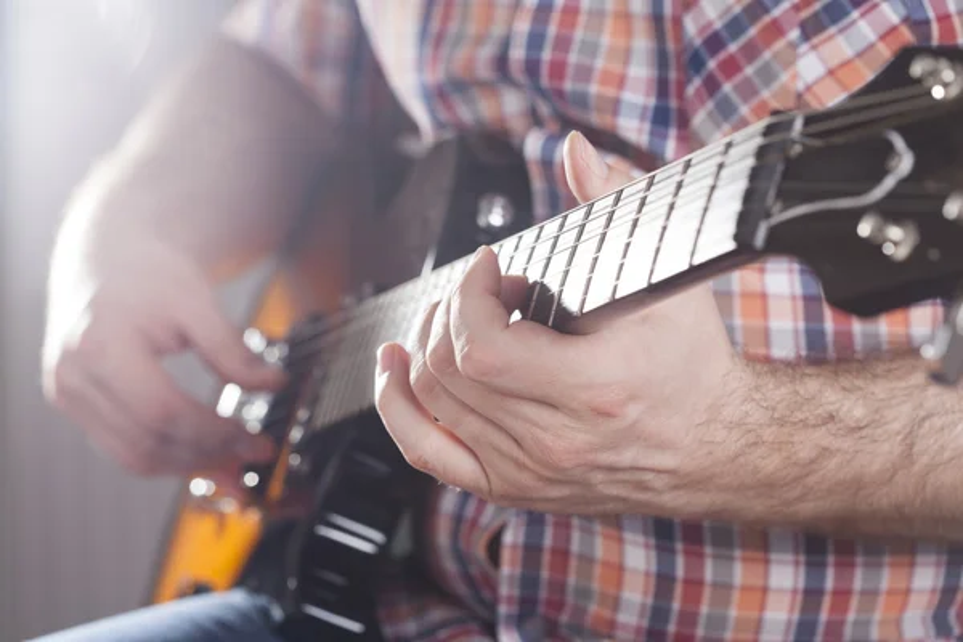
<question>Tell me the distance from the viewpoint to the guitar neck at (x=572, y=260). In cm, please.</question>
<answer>118.2</answer>
